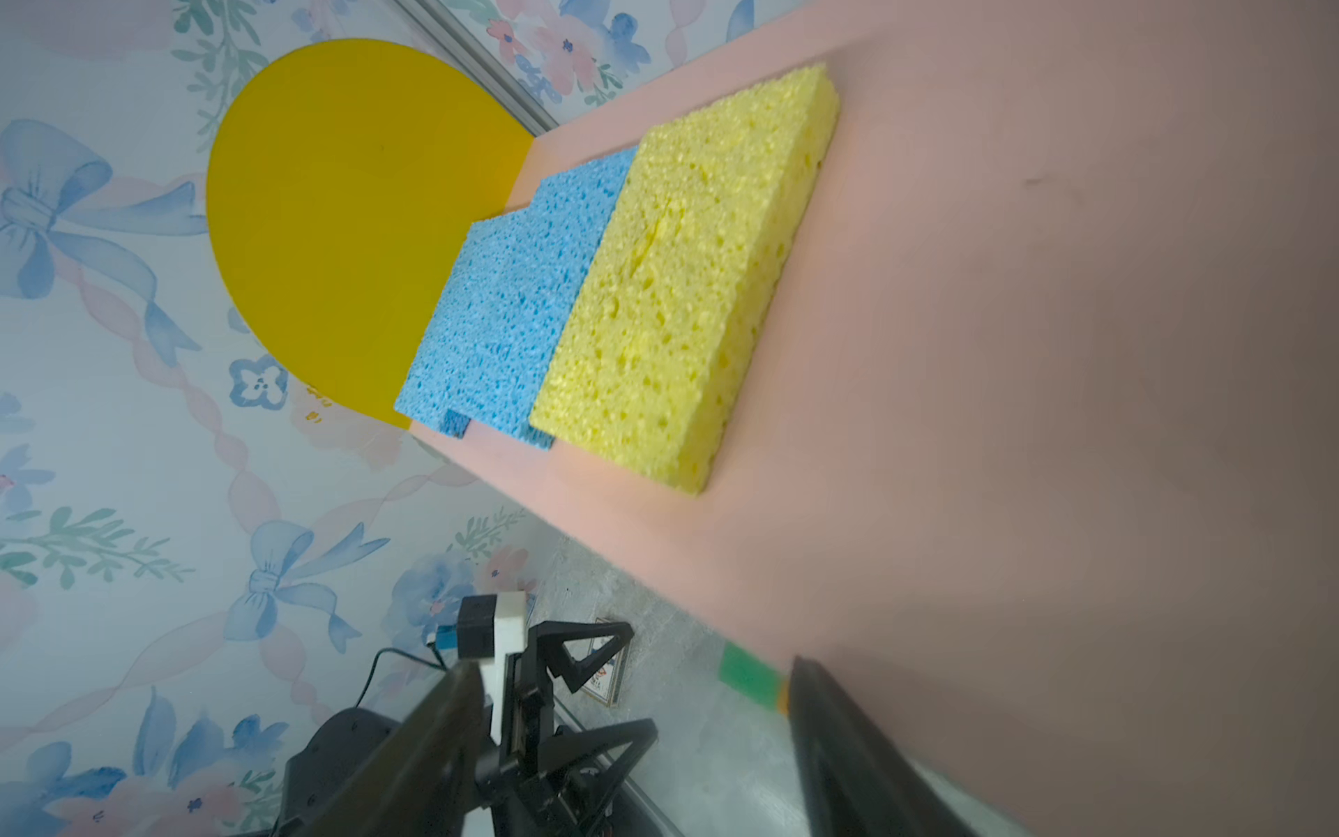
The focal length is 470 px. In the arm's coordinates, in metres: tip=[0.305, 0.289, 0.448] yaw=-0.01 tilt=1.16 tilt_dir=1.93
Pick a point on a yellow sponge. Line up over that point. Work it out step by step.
Yellow sponge: pixel (639, 390)
Spot straight below the gripper: (706, 692)
Error right in the picture ≈ -0.004 m
Error up in the picture ≈ 0.074 m
Picture right, in the arm's axes = (cos(yaw), sin(yaw)) = (cos(-0.01), sin(-0.01)) = (1.000, -0.010)
Picture up, in the arm's axes = (-sin(yaw), cos(yaw)) = (0.010, 1.000)
Move = error right * picture right + error up * picture up = -0.004 * (1.000, -0.010) + 0.074 * (0.010, 1.000) = (-0.003, 0.074) m
Goal = tip + move = (0.305, 0.289) + (-0.003, 0.074) = (0.302, 0.363) m
Length of the move = sqrt((-0.003)^2 + 0.074^2) = 0.074 m
Lined up to begin with (within 0.02 m)? 0.074 >= 0.02, so no
